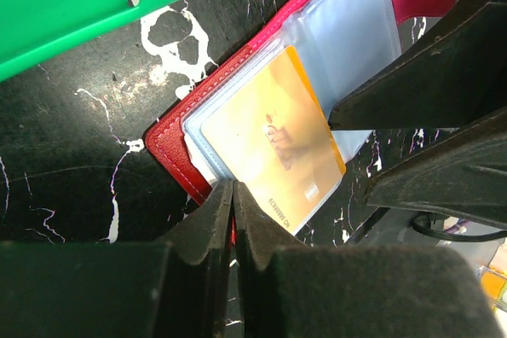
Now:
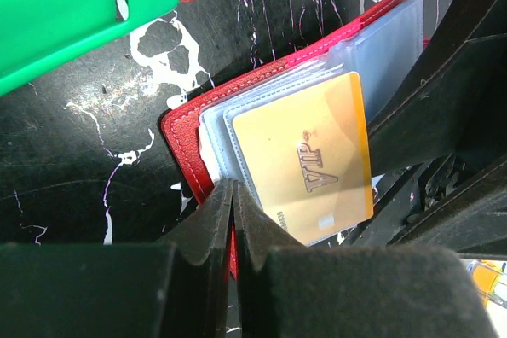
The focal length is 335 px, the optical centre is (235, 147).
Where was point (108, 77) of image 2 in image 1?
[118, 64]
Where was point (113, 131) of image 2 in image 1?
[122, 119]
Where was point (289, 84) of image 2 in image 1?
moved
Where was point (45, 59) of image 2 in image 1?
[58, 40]
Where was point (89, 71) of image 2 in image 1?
[100, 58]
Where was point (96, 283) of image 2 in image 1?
on the gripper
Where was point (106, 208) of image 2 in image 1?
[113, 195]
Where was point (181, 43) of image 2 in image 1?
[191, 34]
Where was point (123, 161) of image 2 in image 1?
[130, 149]
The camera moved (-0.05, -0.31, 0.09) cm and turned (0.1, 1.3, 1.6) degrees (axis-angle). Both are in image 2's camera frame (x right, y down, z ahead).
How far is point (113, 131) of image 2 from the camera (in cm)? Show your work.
In image 1: (122, 119)
Lens distortion: small
Corrected for the turn = (122, 119) rotated by (-0.1, -1.3, -1.6) degrees = (113, 123)
Parallax in y = 123 - 131 = -8 px, too small to triangulate
Estimated depth ~ 11.4 cm
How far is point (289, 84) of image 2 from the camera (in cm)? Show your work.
In image 1: it moved, so can't triangulate
Estimated depth ~ 13.4 cm
